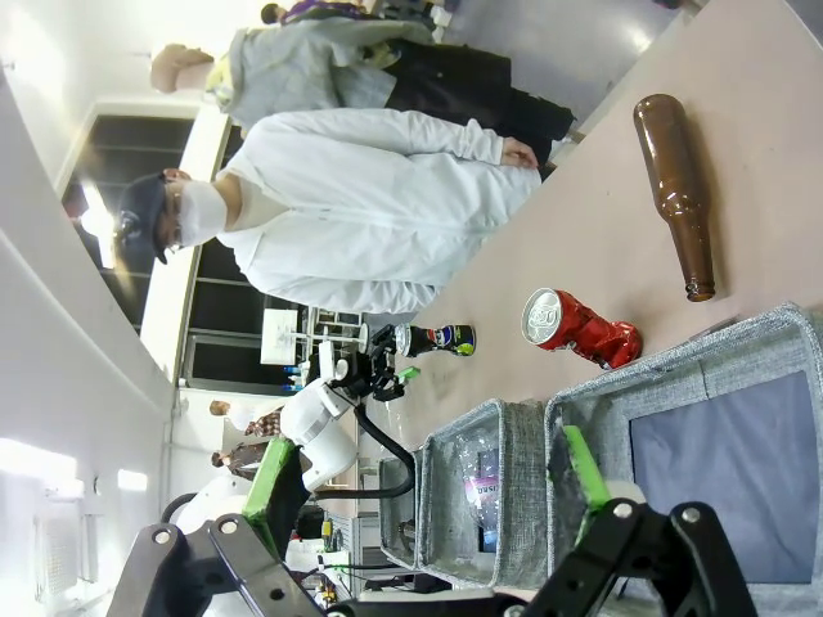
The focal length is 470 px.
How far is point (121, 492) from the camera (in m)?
3.251
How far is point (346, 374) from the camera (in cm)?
87.9
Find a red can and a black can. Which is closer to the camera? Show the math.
Red can: at (558, 321), depth ≈ 38.4 cm
Black can: at (413, 339), depth ≈ 79.4 cm
Comparison: 38.4 < 79.4
Closer to the camera: red can
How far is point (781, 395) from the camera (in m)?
0.263
